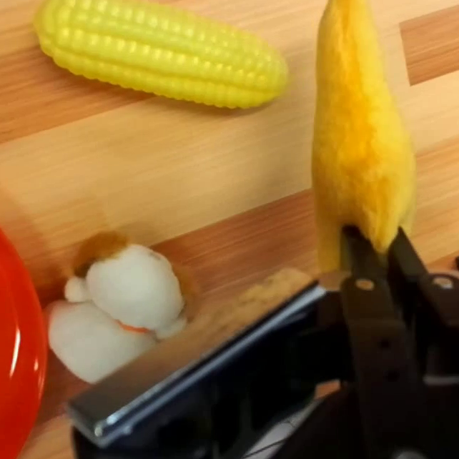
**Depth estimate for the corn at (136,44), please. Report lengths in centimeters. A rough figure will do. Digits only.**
18

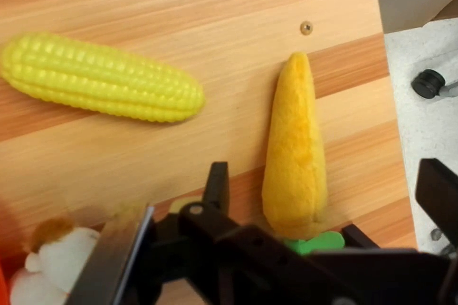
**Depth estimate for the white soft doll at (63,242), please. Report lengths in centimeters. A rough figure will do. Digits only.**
16

